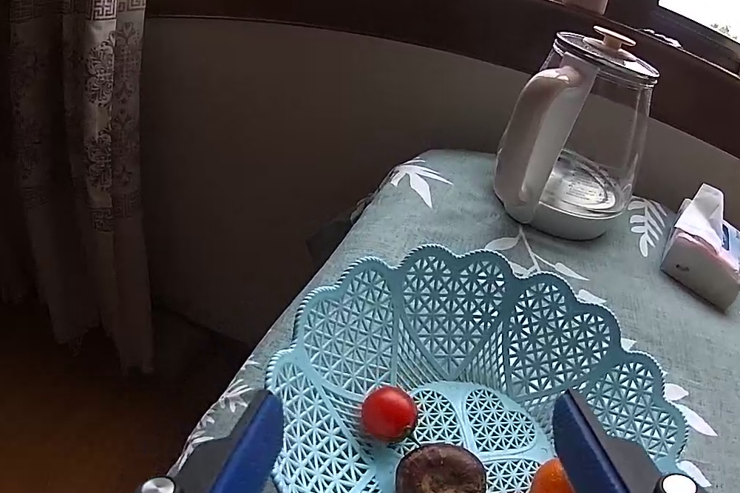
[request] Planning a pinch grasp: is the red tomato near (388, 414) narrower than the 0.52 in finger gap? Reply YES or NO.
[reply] NO.
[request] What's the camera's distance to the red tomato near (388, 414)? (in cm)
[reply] 21.3 cm.
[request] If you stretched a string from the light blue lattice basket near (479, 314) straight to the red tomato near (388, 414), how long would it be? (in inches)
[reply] 3.7 in.
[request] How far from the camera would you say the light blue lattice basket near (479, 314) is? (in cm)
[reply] 27.7 cm.
